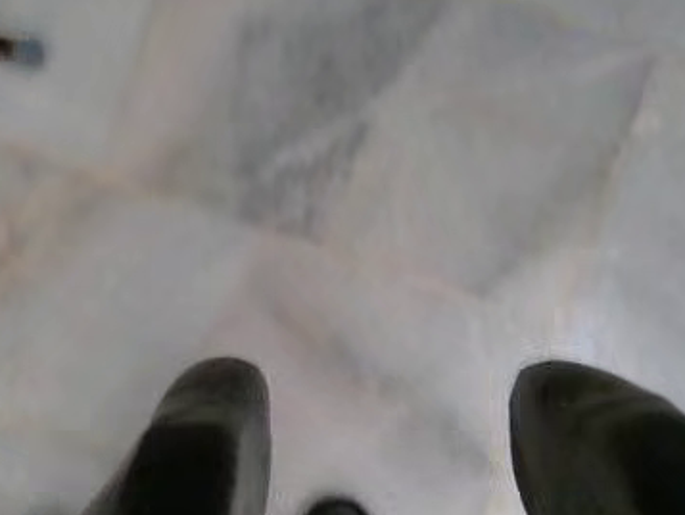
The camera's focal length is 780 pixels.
How far away does pixel (198,200) sit from the point where this was shot in centimetres? Roughly is fine.

68

camera to pixel (605,341) distance pls
Answer in centimetres. Roughly is fine.

64

Kindly provide the distance between pixel (400,266) and pixel (198,250). Answer in centimetres. Roughly is fine.

18

Depth of pixel (400,266) from the viewer in centimetres? Roughly is fine.

66

For the log: distance between pixel (68,316) and pixel (198,200) in centimetres? Roughly is fine.

16

Pixel (457,196): less than 33cm from camera? Return a boolean.

False

